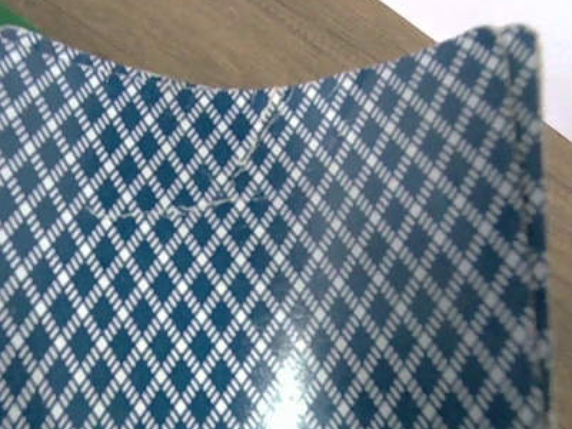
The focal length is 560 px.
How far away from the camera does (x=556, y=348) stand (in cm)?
42.2

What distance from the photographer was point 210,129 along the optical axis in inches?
2.52

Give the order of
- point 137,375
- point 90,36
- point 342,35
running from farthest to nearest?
point 342,35 > point 90,36 > point 137,375

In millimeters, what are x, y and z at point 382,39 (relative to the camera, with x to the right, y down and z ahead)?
(83, -152, 504)

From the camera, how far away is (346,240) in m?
0.060

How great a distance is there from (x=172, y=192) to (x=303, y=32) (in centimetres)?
43.7

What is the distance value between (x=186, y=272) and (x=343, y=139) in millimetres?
23

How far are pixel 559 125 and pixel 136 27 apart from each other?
1.254ft

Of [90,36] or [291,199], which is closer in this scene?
[291,199]

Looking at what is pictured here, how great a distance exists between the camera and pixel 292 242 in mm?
61

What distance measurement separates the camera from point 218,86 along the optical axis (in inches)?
16.20

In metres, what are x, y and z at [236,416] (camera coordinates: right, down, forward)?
(-0.005, 0.020, 0.054)

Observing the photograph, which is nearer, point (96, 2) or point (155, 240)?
point (155, 240)

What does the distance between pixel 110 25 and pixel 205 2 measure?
83 mm

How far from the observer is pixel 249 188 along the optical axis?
6.2cm

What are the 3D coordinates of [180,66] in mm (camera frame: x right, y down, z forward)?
(-77, -108, 408)

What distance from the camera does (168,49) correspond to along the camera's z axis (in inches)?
16.15

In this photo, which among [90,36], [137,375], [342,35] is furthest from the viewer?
[342,35]

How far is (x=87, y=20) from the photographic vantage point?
0.395 m

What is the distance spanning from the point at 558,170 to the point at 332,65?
21.9 centimetres

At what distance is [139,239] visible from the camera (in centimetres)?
5.8

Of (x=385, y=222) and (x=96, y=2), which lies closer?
(x=385, y=222)
